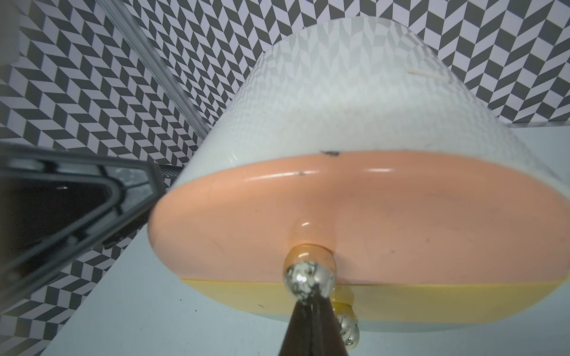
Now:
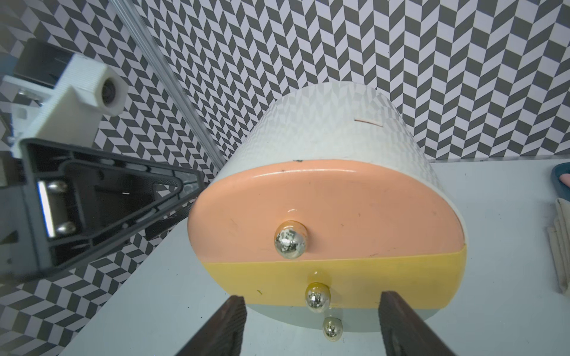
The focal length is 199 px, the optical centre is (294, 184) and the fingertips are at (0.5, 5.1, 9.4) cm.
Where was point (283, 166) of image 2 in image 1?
[302, 163]
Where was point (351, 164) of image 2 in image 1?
[439, 160]
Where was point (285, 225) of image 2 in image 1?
[299, 251]
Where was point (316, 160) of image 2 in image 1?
[368, 152]
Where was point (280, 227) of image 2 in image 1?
[291, 252]
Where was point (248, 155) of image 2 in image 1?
[235, 138]
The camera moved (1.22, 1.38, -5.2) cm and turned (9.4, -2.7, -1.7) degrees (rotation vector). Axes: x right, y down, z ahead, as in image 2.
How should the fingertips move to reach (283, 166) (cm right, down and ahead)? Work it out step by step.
Same point in image 1: (302, 163)
Lens distortion: small
With the camera's turn undone = (302, 163) rotated by (-9.4, 2.7, 1.7) degrees = (312, 196)
Parallax in y = 196 − 166 = 30 px
Pixels from centre = 196 − 184 = 12 px
Depth = (focal length × move down − pixels from centre × move ahead) / parallax = (199 × 1.38 − 12 × (-5.2)) / 30 = (274.62 − (-62.4)) / 30 = 337.02 / 30 = 11.2 cm
Right of the camera = (x − centre x) × depth / focal length = (283 − 294) × 11.2 / 199 = -0.6 cm
Down from the camera = (y − centre y) × depth / focal length = (166 − 184) × 11.2 / 199 = -1.0 cm
Offset = (right, down, depth) − fingertips = (-0.6, -1.0, 11.2) − (0.5, 5.1, 9.4) = (-1.1, -6.1, 1.8) cm
Is that point where the fingertips would close? no
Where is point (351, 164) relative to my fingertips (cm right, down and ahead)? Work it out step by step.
Same point in image 1: (439, 160)
Lens distortion: small
With the camera's turn undone = (439, 160) rotated by (-9.4, 2.7, 1.7) degrees = (453, 197)
Parallax in x = 453 − 351 = 102 px
Pixels from centre = 453 − 294 = 159 px
Depth = (focal length × move right − pixels from centre × move ahead) / parallax = (199 × 1.22 − 159 × (-5.2)) / 102 = (242.78 − (-826.8)) / 102 = 1069.58 / 102 = 10.5 cm
Right of the camera = (x − centre x) × depth / focal length = (351 − 294) × 10.5 / 199 = 3.0 cm
Down from the camera = (y − centre y) × depth / focal length = (164 − 184) × 10.5 / 199 = -1.1 cm
Offset = (right, down, depth) − fingertips = (3.0, -1.1, 10.5) − (0.5, 5.1, 9.4) = (2.5, -6.2, 1.1) cm
Is that point where the fingertips would close? no
